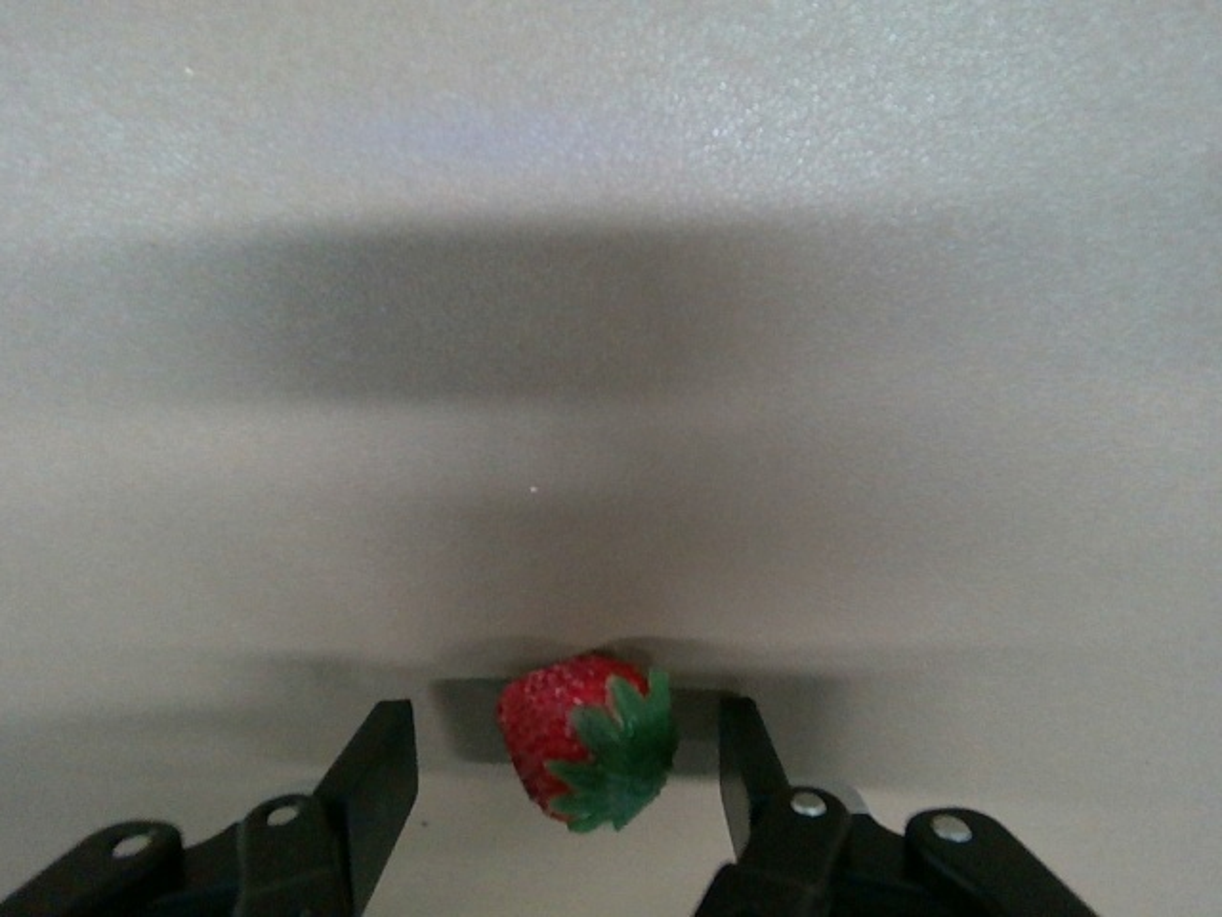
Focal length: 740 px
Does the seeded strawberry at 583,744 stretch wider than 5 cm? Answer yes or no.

No

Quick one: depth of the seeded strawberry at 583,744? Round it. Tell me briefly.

About 13 cm from the camera.

